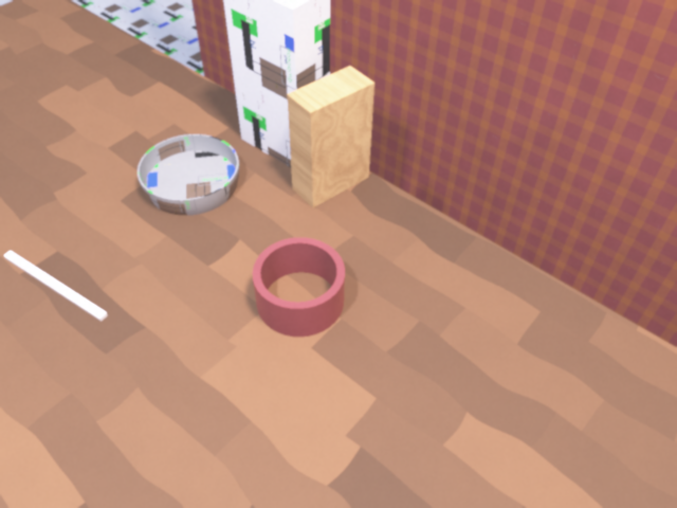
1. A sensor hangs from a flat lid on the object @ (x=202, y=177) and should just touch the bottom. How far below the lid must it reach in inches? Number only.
0.9
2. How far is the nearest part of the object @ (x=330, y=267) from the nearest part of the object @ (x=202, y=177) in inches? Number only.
4.8
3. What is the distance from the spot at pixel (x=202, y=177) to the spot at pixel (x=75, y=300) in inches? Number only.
8.5
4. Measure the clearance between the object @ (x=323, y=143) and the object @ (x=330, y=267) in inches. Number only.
3.6
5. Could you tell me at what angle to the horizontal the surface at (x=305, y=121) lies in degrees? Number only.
90
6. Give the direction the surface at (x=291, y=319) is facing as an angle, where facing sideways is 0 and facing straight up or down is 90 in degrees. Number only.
0
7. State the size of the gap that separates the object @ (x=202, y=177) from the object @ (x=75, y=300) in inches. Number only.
5.5
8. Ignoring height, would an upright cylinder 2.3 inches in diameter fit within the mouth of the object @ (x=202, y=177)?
yep
